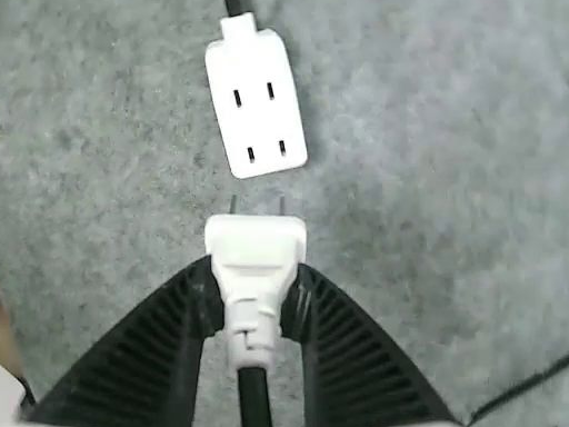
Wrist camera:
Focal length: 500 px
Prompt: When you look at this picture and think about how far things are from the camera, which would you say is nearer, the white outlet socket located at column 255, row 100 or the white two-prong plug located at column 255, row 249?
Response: the white two-prong plug

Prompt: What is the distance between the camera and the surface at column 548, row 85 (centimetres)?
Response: 20.5 centimetres

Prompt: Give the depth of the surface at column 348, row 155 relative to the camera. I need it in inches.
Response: 8.2 inches

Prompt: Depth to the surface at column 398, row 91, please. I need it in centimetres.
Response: 20.0 centimetres

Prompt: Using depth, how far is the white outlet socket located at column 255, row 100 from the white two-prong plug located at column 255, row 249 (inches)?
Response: 3.0 inches

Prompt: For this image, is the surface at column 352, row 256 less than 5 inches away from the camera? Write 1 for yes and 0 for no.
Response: 0

